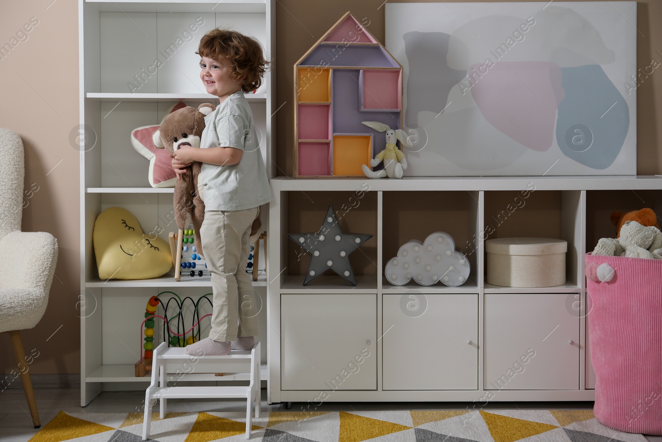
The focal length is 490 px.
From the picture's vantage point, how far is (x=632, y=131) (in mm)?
2035

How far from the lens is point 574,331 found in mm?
1789

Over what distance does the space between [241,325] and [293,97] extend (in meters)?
0.94

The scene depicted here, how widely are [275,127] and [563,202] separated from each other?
124cm

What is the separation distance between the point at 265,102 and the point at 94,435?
1.37 m

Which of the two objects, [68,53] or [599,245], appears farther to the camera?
[68,53]

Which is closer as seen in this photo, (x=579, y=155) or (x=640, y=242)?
(x=640, y=242)

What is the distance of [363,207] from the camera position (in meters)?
2.09

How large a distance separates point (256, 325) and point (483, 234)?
35.0 inches

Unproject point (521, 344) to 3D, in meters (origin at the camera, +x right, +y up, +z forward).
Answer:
(0.70, -0.46, 1.79)

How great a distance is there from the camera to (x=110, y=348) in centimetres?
210

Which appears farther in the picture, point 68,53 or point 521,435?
point 68,53

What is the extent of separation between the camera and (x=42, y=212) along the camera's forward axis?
82.2 inches

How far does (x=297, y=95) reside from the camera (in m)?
1.88

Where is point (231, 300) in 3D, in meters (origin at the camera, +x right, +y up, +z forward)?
(-0.34, -0.27, 1.69)

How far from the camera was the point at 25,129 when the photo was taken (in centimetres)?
206

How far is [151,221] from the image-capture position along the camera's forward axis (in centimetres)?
208

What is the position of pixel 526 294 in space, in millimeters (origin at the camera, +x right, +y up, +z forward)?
(718, -271, 1793)

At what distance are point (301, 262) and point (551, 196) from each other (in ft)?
3.62

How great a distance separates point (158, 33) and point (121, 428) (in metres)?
1.54

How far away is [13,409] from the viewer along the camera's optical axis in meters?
1.87
